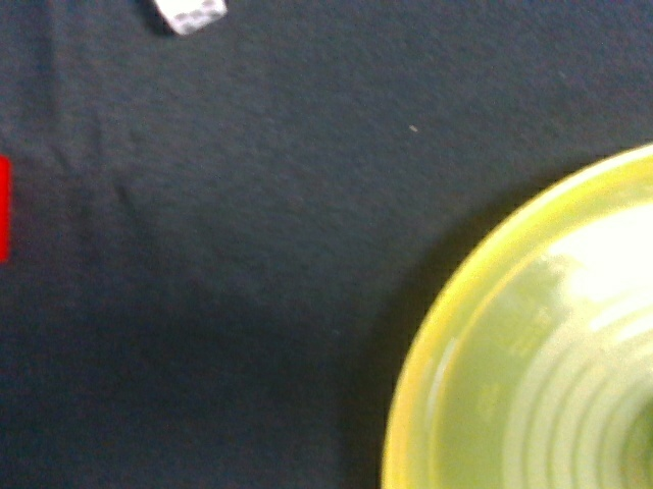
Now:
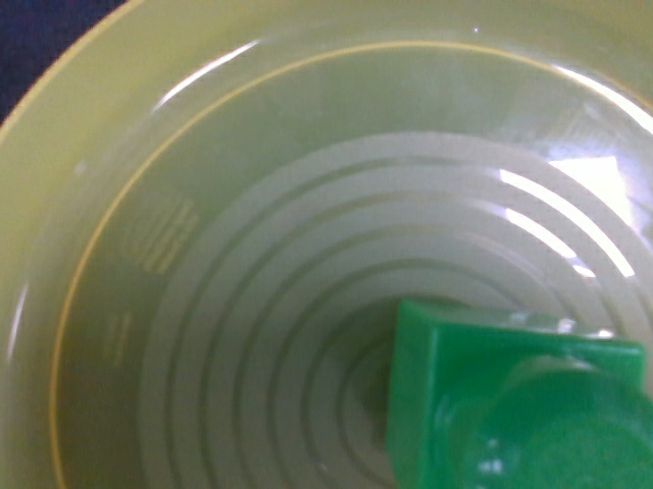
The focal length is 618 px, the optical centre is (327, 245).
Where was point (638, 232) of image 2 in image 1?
out of view
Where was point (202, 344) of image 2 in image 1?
[550, 411]
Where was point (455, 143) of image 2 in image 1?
out of view
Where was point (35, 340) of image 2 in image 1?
[434, 399]
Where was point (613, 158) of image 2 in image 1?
out of view
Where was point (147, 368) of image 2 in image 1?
[509, 424]
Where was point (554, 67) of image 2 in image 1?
out of view
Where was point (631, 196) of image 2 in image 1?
out of view
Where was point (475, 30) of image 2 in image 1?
out of view
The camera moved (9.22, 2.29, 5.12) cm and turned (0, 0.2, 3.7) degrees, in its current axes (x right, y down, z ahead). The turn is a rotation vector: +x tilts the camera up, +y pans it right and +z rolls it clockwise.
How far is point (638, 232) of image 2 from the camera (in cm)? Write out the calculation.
Match in image 1: out of view, so can't triangulate
Estimated depth ≈ 12.8 cm
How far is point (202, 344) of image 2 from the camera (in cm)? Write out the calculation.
Match in image 1: (550, 411)
Lens distortion: small
With the camera's turn undone = (550, 411) rotated by (0, -0.2, -3.7) degrees = (558, 396)
Disparity in x = 558 − 202 = 356 px
Pixels from centre = 558 − 327 = 231 px
Depth = (focal length × move right − pixels from centre × move ahead) ÷ disparity = (618 × 9.22 − 231 × 5.12) ÷ 356 = (5697.96 − 1182.72) ÷ 356 = 4515.24 ÷ 356 = 12.7 cm
